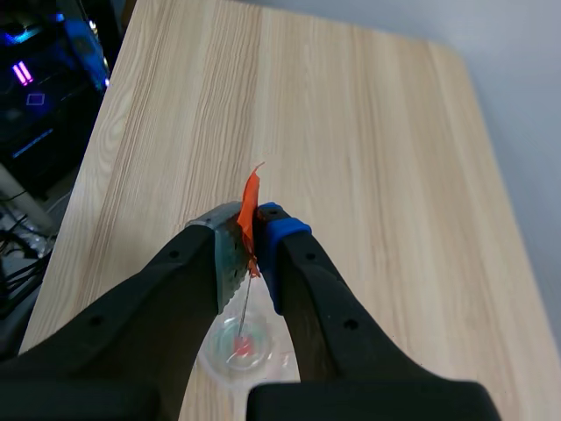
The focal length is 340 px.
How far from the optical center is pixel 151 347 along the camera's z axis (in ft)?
0.235

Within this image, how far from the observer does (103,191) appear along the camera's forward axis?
402 millimetres

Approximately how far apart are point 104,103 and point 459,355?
0.548 m

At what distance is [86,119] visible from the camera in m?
1.142

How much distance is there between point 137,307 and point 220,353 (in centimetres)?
30.8

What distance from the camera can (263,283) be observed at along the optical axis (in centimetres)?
38.7

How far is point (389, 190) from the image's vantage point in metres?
0.482

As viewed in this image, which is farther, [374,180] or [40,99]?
[40,99]

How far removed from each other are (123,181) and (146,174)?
0.028 metres

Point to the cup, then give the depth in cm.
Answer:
[237,352], 35.0 cm

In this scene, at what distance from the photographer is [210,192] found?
1.404ft

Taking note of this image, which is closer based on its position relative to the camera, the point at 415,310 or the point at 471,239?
the point at 415,310

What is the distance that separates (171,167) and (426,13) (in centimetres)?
56.5

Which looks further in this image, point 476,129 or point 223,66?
point 476,129

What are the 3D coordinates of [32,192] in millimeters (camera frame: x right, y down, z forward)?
(-805, -51, 1078)

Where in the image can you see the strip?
[250,215]

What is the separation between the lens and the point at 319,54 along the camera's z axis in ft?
1.906

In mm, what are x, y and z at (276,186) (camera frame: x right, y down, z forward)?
(-12, -29, 450)

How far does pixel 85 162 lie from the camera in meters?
0.413
